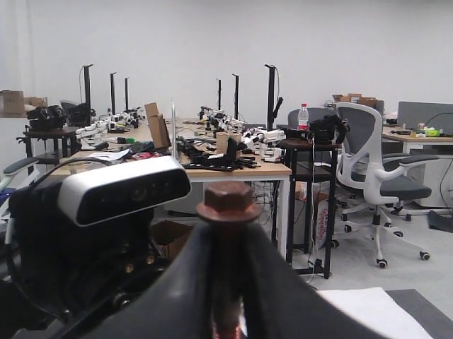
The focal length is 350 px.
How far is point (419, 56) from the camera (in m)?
4.358
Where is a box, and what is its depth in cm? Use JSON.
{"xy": [11, 99], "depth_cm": 370.6}
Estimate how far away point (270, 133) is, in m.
2.051
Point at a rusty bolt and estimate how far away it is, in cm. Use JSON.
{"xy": [228, 199], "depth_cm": 10.5}
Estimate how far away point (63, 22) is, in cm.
385.1
